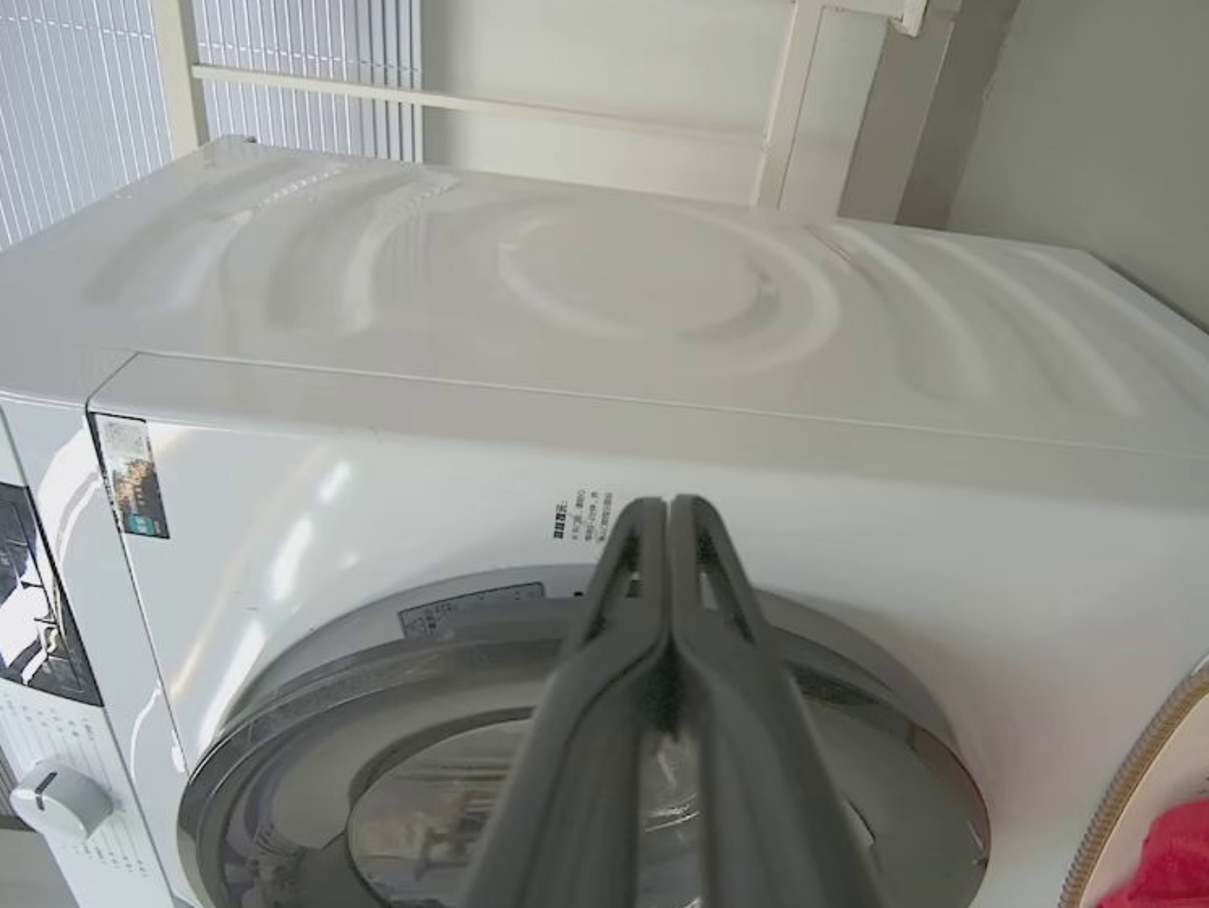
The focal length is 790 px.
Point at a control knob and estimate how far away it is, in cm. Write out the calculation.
Location: (60, 800)
Edge pixels: (28, 770), (93, 831)
Size in the image = sqrt((93 - 28)^2 + (831 - 770)^2) = 89 px
True size ≈ 5.6 cm
Distance = focal length * true size / size in the image = 790 * 5.6 / 89 = 49.7 cm
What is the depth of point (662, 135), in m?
1.16
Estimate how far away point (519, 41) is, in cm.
110.3
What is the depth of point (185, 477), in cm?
37.0
